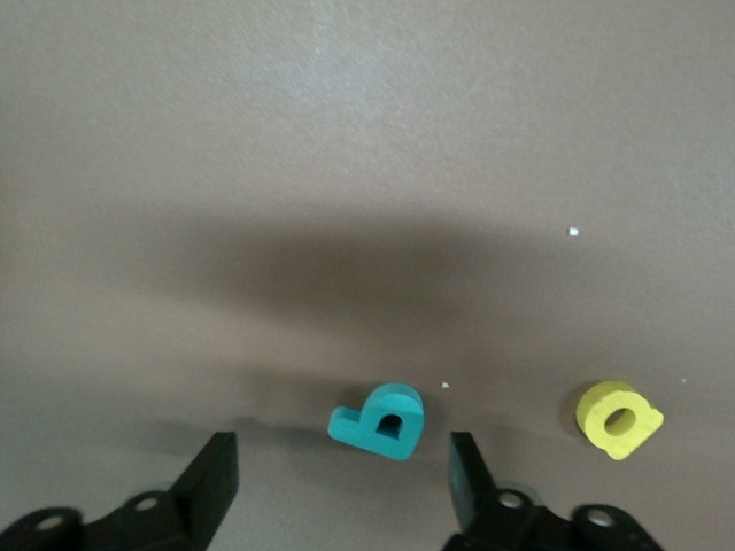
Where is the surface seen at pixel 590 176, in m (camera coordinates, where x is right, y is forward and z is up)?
(0.071, 0.142, 0.034)

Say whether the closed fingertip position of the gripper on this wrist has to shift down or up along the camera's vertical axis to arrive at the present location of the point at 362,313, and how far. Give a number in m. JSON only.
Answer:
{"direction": "up", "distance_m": 0.051}

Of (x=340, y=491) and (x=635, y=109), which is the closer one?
(x=635, y=109)

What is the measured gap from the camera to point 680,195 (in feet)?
0.474

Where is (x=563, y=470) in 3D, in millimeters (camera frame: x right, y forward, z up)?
(74, 169, -73)

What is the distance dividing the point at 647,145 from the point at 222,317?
15.0 centimetres

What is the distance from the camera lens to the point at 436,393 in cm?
16.0

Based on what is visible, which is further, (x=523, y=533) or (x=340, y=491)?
(x=340, y=491)

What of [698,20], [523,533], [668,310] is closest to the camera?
[523,533]

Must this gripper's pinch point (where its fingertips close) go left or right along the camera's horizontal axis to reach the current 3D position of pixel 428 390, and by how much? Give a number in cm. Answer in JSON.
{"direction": "right", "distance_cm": 3.1}

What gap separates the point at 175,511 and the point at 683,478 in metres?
0.182

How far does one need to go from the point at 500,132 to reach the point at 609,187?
0.041 metres

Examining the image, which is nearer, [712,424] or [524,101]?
[524,101]

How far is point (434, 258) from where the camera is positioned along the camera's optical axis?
14.8cm

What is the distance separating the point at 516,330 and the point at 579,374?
0.030 m

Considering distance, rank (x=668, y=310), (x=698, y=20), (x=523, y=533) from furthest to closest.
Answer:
(x=668, y=310)
(x=698, y=20)
(x=523, y=533)

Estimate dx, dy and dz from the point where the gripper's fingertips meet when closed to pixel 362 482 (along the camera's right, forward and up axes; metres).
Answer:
(0.007, 0.004, -0.015)

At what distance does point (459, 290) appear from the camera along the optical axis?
15.1cm

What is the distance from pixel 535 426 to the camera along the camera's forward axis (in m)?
0.164

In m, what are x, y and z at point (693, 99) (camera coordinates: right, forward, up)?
(0.100, 0.137, 0.056)

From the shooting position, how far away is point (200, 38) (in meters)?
0.130

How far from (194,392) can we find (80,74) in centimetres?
10.7

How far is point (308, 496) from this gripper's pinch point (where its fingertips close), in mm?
25

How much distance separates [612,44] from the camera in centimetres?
13.3

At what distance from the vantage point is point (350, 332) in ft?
0.504

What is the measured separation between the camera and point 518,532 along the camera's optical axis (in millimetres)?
97

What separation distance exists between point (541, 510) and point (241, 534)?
120mm
